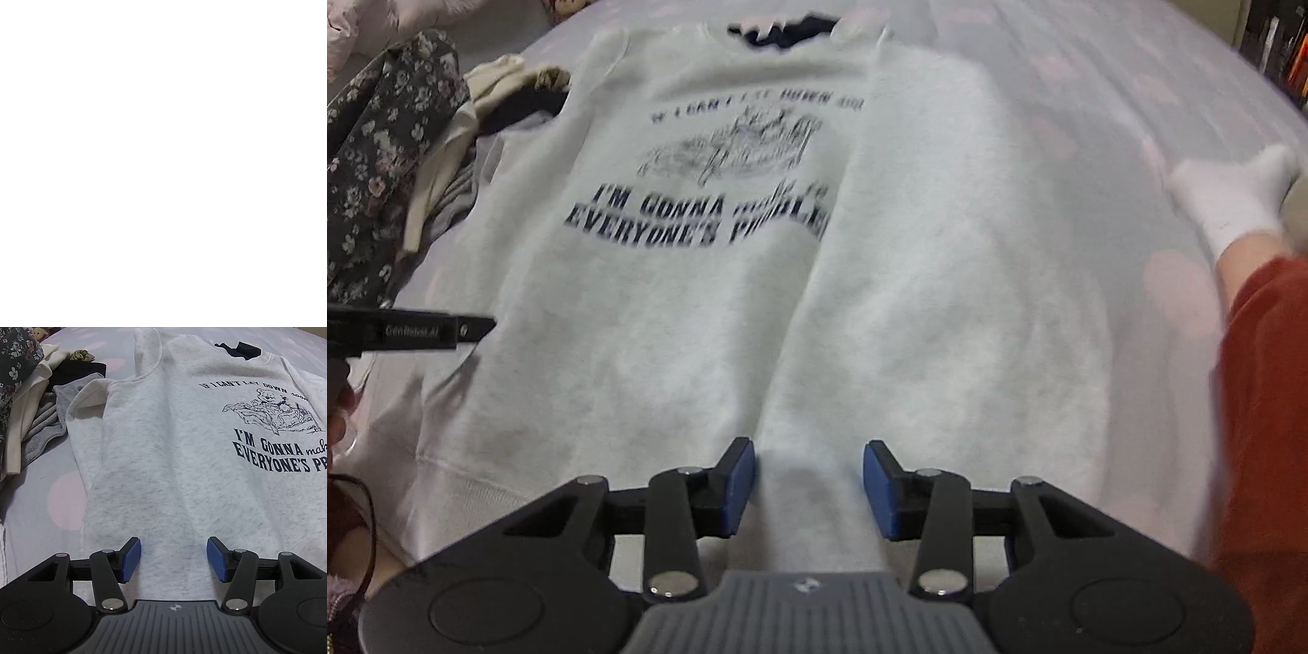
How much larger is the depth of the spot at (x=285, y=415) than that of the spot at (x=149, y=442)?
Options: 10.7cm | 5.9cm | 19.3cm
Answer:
5.9cm
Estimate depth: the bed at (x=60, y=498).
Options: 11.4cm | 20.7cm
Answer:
20.7cm
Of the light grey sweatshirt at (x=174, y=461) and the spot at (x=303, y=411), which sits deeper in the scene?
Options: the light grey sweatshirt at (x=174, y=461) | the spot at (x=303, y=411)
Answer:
the spot at (x=303, y=411)
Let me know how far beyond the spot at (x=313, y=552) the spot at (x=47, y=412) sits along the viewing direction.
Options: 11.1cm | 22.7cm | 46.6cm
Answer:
11.1cm
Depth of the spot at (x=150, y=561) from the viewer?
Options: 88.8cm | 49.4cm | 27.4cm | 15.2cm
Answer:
15.2cm
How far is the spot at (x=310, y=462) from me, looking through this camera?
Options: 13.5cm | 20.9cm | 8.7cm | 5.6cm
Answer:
20.9cm
